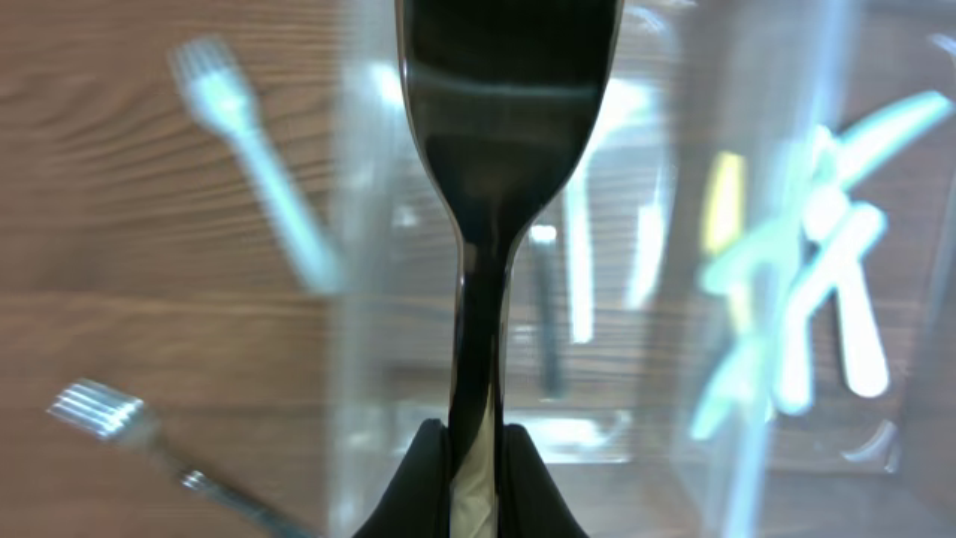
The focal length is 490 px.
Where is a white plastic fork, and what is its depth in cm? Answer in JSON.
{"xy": [245, 142], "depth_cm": 27.6}
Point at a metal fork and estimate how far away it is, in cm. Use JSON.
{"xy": [121, 419], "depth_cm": 30.1}
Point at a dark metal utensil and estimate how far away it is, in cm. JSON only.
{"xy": [493, 90], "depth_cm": 9.8}
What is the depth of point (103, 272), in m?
0.287
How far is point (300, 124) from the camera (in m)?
0.280
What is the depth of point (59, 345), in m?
0.292
